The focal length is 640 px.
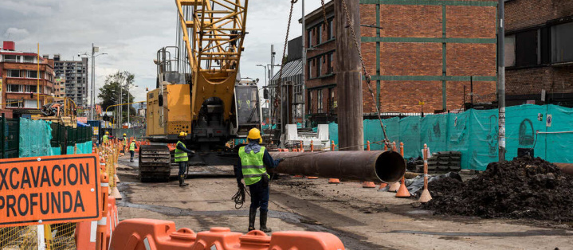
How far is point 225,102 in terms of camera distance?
21.6 m

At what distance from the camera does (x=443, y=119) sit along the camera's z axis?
2341 cm

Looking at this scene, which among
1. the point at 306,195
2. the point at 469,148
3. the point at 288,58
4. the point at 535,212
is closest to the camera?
the point at 535,212

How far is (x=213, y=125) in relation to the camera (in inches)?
873

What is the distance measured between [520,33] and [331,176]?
22.4 metres

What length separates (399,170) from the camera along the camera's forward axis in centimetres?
1020

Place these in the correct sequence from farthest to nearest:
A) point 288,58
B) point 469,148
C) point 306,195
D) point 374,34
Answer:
point 288,58 > point 374,34 > point 469,148 > point 306,195

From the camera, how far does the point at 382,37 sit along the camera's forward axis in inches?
1908

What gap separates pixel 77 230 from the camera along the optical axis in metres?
7.06

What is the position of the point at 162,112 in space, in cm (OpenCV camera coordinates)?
(-433, -43, 2238)

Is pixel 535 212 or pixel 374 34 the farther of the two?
pixel 374 34

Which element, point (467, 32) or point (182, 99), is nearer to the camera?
point (182, 99)

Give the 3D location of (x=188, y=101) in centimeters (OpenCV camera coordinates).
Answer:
(-333, -80, 2174)

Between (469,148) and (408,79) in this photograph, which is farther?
(408,79)

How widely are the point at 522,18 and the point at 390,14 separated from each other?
62.5 feet

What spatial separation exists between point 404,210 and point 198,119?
34.1 ft

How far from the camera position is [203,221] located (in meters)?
11.4

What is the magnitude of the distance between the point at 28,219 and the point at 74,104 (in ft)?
190

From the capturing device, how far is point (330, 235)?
16.3ft

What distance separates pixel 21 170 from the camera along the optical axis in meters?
5.64

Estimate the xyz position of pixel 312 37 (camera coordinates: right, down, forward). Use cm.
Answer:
(241, -802, 5905)

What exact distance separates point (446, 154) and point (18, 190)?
17.8 meters

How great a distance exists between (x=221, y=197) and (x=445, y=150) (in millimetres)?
10492
